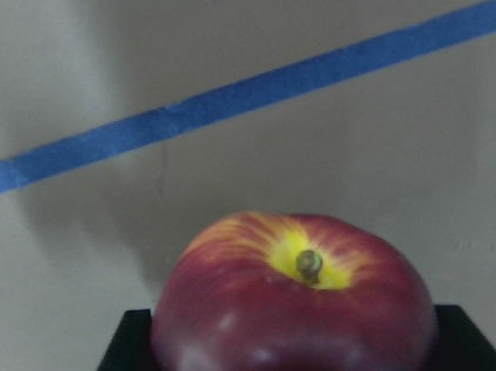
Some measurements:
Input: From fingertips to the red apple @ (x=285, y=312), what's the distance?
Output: 5cm.
